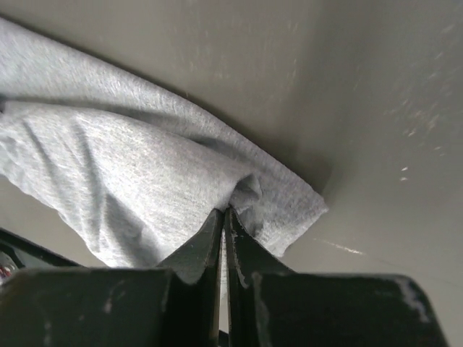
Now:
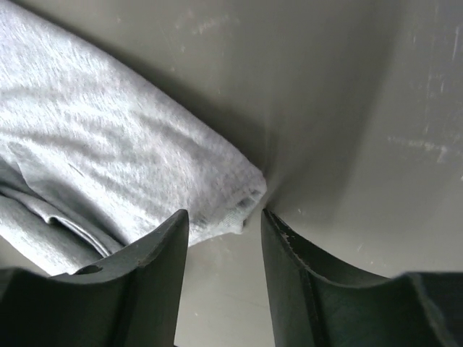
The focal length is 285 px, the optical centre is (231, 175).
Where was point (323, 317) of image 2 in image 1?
on the gripper
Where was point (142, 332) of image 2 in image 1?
on the gripper
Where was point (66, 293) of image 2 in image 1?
on the gripper
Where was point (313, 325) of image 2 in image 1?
on the gripper
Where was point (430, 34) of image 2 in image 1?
out of view
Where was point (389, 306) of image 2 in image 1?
on the gripper
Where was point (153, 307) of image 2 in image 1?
on the gripper
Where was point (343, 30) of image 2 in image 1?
out of view
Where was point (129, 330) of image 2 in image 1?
on the gripper
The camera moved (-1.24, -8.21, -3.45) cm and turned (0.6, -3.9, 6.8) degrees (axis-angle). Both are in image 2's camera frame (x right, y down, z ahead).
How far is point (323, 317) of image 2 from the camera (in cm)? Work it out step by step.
Same point in image 1: it moves with the camera, so can't triangulate
Estimated depth ≈ 5.7 cm
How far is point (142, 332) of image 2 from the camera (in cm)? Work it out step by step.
Same point in image 1: it moves with the camera, so can't triangulate
Estimated depth ≈ 7.1 cm
